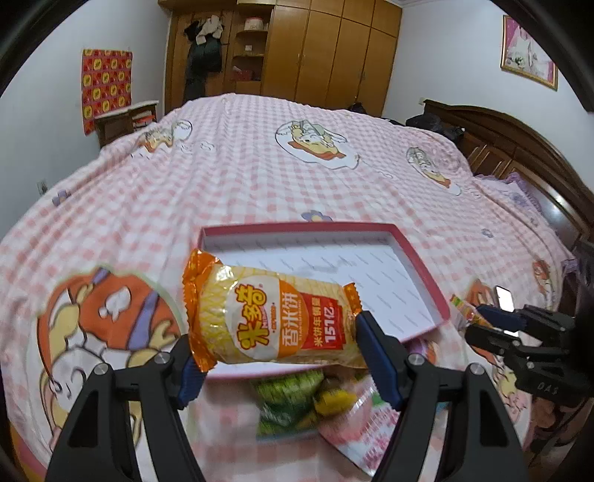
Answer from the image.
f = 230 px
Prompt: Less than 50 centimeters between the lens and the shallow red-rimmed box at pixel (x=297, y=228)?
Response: yes

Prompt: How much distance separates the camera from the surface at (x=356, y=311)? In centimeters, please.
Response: 11.2 centimeters

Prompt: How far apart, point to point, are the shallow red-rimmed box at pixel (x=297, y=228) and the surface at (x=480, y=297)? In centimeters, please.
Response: 32.1 centimeters

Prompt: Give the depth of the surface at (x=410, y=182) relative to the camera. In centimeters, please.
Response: 63.2 centimeters

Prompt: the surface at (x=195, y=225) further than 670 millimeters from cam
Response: no

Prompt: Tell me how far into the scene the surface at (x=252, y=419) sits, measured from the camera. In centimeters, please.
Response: 15.4 centimeters

